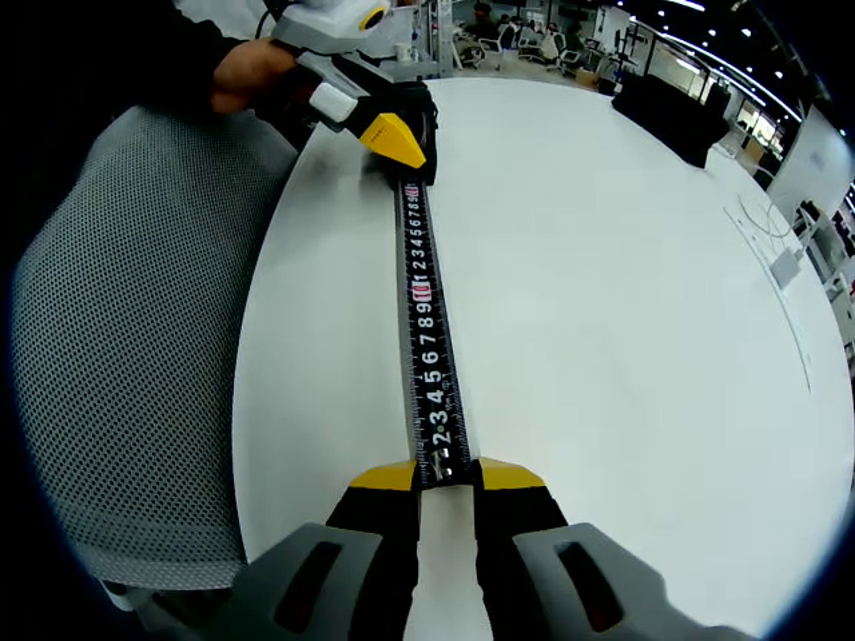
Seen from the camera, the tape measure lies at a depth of 12.7 centimetres.
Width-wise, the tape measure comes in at 2.3 centimetres.
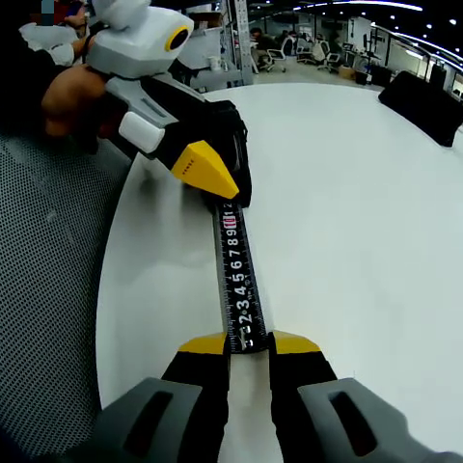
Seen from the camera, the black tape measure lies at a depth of 11.4 centimetres.
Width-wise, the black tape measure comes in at 2.3 centimetres.
